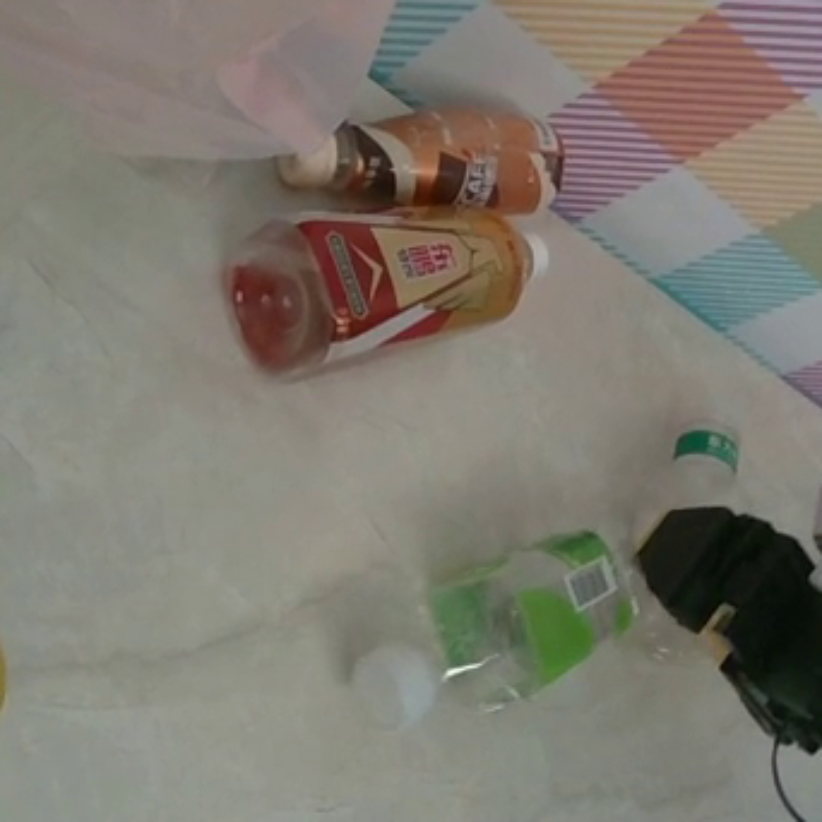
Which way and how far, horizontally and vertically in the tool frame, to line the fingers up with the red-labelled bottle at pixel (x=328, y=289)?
Left: 5.5 centimetres; down: 10.0 centimetres.
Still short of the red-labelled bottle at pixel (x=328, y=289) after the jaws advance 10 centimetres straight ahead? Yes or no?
Yes.
